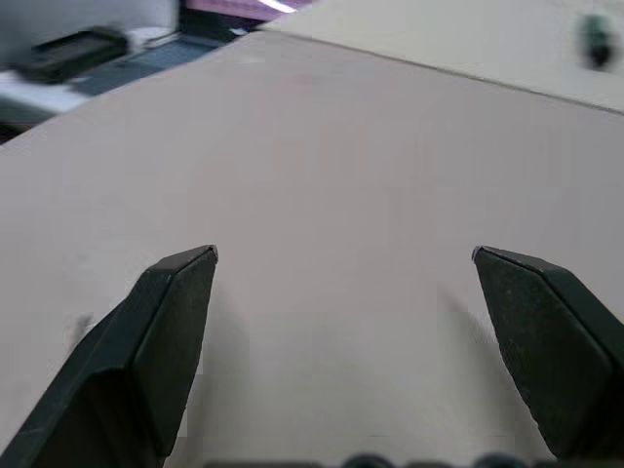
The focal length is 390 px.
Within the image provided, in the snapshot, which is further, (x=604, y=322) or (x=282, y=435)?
(x=282, y=435)

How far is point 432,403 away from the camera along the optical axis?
0.102m

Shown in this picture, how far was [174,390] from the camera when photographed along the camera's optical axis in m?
0.070

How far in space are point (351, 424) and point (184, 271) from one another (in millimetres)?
60

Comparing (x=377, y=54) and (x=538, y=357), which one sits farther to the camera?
(x=377, y=54)

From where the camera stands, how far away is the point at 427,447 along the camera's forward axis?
9.5 cm

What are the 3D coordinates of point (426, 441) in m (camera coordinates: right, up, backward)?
(0.029, -0.052, -0.096)

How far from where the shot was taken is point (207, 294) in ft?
0.305

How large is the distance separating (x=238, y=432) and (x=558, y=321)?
78mm

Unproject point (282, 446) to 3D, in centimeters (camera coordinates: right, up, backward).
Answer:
(-0.8, -5.3, -9.6)

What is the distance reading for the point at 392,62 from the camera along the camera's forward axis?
12.33 inches

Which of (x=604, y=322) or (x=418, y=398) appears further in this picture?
(x=418, y=398)

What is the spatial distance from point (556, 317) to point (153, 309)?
0.072 metres

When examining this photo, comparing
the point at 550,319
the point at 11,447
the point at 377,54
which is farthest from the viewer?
the point at 377,54

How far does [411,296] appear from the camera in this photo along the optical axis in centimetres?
12.7

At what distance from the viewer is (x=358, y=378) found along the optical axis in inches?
4.28

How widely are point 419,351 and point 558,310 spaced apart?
1.94 inches

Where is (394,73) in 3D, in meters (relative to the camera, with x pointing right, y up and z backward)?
(0.064, 0.127, -0.295)

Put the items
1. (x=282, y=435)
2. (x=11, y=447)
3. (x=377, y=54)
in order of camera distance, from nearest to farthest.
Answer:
(x=11, y=447)
(x=282, y=435)
(x=377, y=54)

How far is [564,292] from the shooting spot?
0.070 metres

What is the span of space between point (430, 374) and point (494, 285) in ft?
0.108

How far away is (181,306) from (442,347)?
7.5 cm

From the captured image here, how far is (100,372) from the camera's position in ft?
0.187
